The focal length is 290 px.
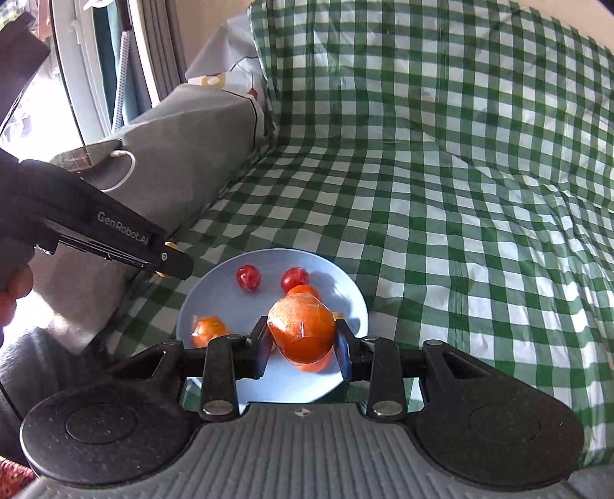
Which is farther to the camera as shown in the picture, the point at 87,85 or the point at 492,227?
the point at 87,85

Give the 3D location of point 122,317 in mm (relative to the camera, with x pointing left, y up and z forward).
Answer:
(226, -75, 301)

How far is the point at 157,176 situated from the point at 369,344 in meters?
0.363

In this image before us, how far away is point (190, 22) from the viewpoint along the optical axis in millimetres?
701

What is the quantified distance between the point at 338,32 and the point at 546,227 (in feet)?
1.884

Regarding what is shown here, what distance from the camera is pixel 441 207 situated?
43.3cm

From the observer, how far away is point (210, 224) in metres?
0.431

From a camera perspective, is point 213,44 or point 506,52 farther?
point 213,44

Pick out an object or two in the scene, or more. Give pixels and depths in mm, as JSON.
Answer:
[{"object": "large wrapped orange", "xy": [301, 332], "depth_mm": 117}]

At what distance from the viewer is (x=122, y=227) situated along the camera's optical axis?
0.364 feet

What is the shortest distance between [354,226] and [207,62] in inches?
23.70

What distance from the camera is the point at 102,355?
0.891ft

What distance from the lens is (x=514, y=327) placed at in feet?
0.880

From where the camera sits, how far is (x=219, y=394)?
63mm

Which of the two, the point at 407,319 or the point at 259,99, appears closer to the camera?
the point at 407,319

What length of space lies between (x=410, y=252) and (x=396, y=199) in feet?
0.382

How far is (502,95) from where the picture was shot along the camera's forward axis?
1.421 ft

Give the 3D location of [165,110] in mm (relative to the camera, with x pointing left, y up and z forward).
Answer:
(240, 256, 412)
